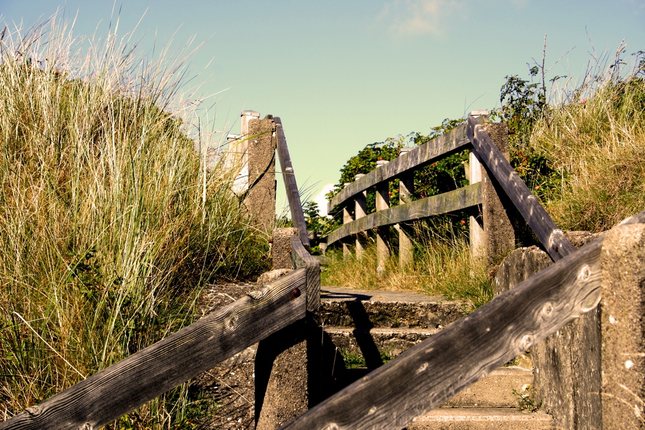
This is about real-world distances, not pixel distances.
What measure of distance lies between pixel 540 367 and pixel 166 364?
213 centimetres

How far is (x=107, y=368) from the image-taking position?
2.24 meters

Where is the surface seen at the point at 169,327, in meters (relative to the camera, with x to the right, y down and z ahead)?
(-0.81, 0.60, 3.10)

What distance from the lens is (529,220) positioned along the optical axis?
373cm

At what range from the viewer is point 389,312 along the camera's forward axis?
4246 millimetres

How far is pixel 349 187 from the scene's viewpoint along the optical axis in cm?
810

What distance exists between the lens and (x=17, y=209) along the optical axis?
11.6 feet

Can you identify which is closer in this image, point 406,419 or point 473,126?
point 406,419

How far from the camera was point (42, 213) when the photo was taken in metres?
3.54

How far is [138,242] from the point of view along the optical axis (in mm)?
3227

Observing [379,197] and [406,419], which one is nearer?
[406,419]

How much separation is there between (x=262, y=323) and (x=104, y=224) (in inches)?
51.7

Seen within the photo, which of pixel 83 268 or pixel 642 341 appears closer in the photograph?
pixel 642 341

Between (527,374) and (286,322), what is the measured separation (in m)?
1.81

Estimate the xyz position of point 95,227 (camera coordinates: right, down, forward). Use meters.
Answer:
(-1.33, 0.08, 3.43)

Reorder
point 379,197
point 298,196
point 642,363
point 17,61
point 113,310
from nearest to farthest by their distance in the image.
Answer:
point 642,363
point 113,310
point 298,196
point 17,61
point 379,197

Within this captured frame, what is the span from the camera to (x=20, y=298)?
3076mm

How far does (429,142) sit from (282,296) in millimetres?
2894

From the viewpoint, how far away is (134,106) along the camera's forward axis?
15.3 ft

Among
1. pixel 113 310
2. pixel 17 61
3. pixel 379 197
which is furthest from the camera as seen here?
pixel 379 197

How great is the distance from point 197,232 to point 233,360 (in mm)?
1012

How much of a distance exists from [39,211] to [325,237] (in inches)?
267

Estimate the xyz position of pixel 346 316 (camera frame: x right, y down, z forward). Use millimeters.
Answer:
(171, 736, 4266)
